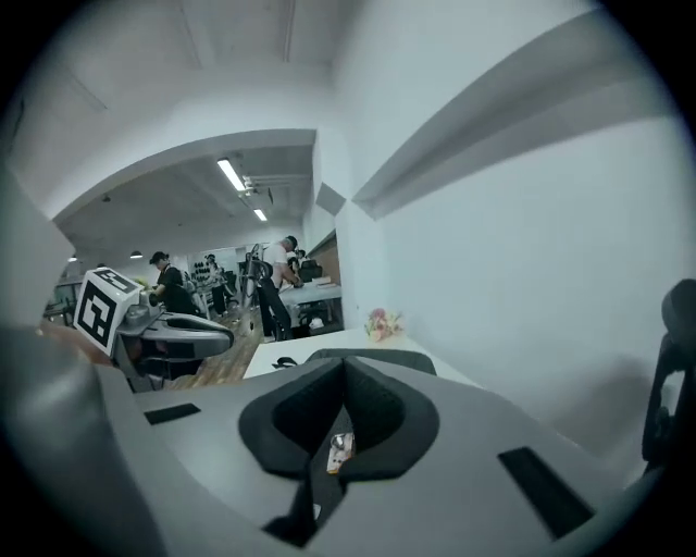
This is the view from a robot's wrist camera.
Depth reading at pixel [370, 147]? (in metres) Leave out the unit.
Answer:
0.691
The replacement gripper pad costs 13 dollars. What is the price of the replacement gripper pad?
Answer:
13 dollars
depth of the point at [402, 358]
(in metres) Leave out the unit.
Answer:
0.343
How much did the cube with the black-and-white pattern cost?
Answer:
I can't tell that from the photo.
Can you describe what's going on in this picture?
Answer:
This is a wide, round-edged view over a grey gripper with black fingers, inside a room with pale walls. A white table with a small bunch of flowers sits just ahead, and a cube with a black-and-white marker pattern is on the left. Through a wide opening, people are working at tables under ceiling lights.
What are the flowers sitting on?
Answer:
A white table
